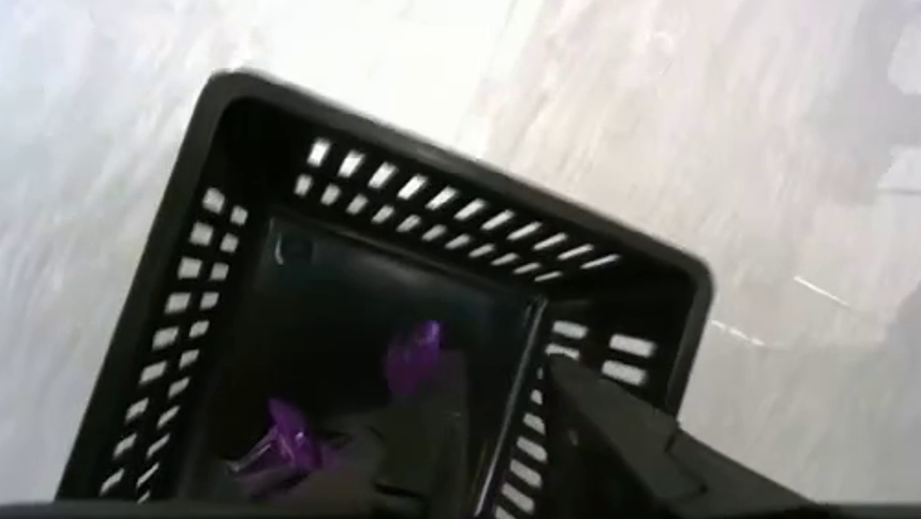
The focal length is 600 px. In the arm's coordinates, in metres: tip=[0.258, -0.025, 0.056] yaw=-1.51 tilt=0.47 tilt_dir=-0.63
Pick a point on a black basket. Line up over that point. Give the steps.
Black basket: at (339, 234)
Spot straight below the gripper: (425, 344)
Offset right in the image ~ -0.023 m
Offset up in the image ~ 0.029 m
Image right, in the arm's axes = (cos(yaw), sin(yaw)) = (cos(-1.51), sin(-1.51)) = (0.061, -0.998)
Image up, in the arm's axes = (-sin(yaw), cos(yaw)) = (0.998, 0.061)
Move = offset right * image right + offset up * image up = -0.023 * (0.061, -0.998) + 0.029 * (0.998, 0.061) = (0.028, 0.025) m
Target = tip + move = (0.258, -0.025) + (0.028, 0.025) = (0.286, 0.000) m
Length of the move = sqrt(0.028**2 + 0.025**2) = 0.038 m
Lined up before moving (within 0.02 m)? 0.038 >= 0.02, so no
